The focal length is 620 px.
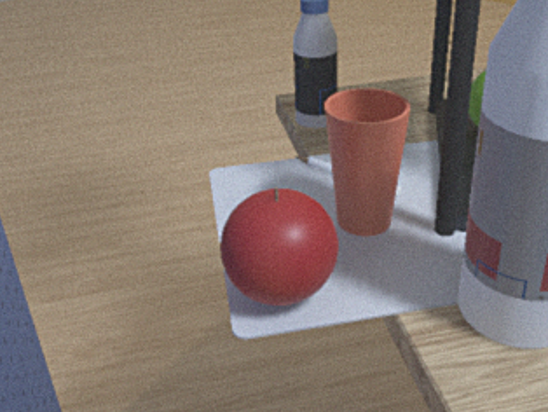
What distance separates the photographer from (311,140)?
655 mm

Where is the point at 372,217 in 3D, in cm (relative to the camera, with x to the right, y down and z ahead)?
(8.0, 0.8, 49.7)

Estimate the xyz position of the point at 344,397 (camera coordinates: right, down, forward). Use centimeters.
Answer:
(12.8, 33.5, 113.3)

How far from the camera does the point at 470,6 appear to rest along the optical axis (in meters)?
0.40

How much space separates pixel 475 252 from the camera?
0.40 meters

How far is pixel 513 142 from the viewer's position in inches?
13.17

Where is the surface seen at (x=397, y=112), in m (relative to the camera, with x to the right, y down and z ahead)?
(0.099, -0.075, 0.485)

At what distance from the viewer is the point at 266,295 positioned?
417 millimetres

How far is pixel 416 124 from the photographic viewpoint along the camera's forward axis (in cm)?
67.3

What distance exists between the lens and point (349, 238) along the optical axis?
1.669 feet

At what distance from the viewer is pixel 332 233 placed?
0.42 metres

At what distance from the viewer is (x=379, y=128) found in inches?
17.47
